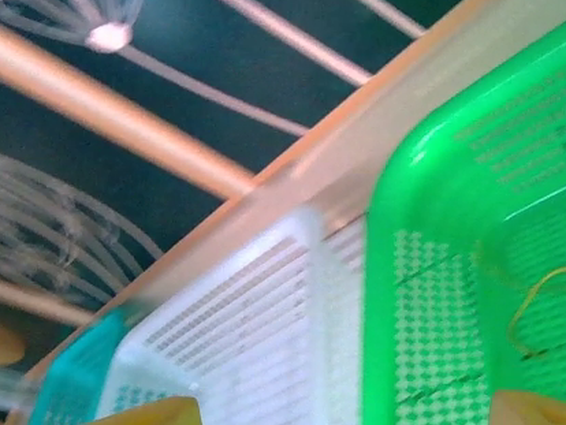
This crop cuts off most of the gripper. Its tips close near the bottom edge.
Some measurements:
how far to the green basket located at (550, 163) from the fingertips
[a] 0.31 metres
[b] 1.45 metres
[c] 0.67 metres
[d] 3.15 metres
[a] 0.31 metres
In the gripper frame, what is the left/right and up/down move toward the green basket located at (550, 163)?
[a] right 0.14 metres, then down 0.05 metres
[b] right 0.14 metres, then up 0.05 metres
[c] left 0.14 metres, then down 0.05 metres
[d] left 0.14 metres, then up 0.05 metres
[a] right 0.14 metres, then down 0.05 metres
